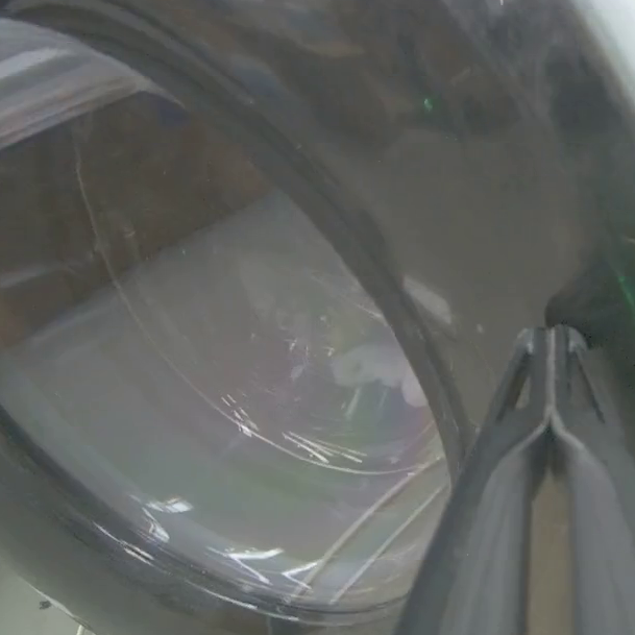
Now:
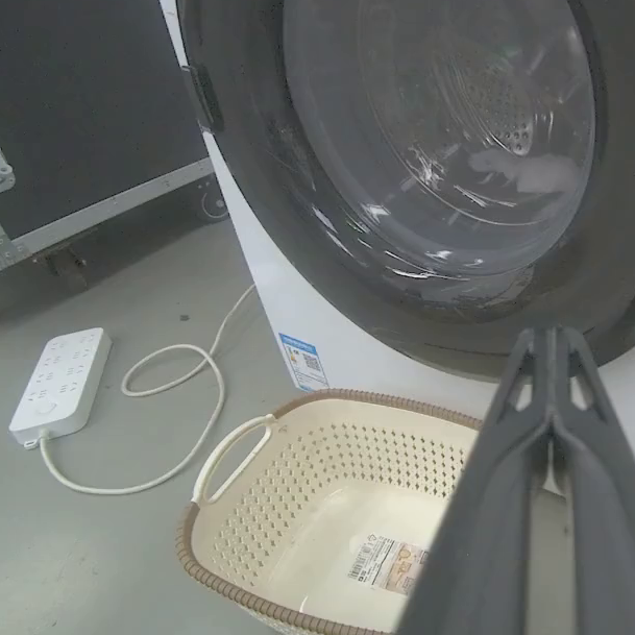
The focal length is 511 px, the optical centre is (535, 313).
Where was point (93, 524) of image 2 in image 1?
out of view
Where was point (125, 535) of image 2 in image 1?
out of view
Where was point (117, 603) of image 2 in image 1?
out of view
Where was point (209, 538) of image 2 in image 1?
out of view
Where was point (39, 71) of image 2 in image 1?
out of view
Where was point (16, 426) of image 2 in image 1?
out of view
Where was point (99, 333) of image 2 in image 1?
out of view
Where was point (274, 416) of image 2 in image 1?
out of view
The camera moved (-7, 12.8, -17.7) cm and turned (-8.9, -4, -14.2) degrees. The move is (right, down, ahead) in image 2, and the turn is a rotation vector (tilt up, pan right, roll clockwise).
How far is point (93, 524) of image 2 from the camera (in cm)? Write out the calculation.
In image 1: out of view, so can't triangulate
Depth by eye ≈ 62.4 cm
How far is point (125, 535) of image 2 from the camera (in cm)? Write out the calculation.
In image 1: out of view, so can't triangulate
Depth by eye ≈ 61.5 cm
